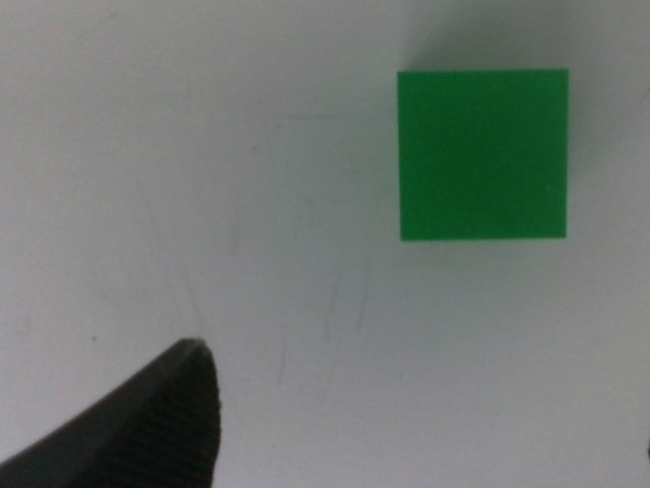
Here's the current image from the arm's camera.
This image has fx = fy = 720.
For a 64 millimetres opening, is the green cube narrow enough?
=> Yes
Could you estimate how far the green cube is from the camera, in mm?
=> The depth is 200 millimetres.
